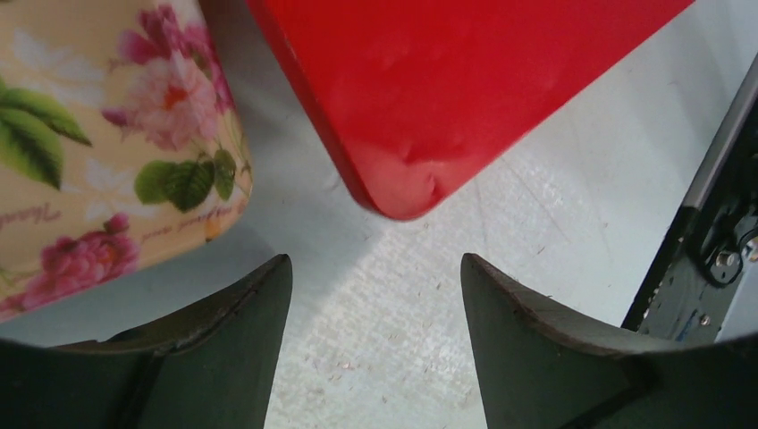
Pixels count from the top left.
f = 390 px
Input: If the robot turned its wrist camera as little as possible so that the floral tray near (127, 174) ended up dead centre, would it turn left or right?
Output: left
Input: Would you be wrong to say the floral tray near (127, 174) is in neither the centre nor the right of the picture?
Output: no
